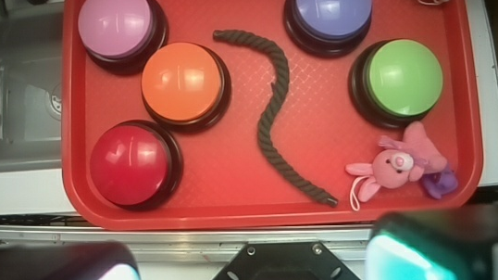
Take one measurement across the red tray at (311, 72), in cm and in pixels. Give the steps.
Real size ≈ 40.4 cm
Endpoints: (63, 85), (472, 65)
Size in the image = √((472 − 63)² + (85 − 65)²) = 409 px
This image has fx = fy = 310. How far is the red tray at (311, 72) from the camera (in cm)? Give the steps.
Depth = focal length × real size / size in the image = 310 × 40.4 / 409 = 30.6 cm
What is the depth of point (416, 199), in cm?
29.4
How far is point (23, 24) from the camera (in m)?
0.309
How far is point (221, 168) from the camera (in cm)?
29.9
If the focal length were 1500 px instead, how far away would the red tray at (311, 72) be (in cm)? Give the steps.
Depth = focal length × real size / size in the image = 1500 × 40.4 / 409 = 148.2 cm
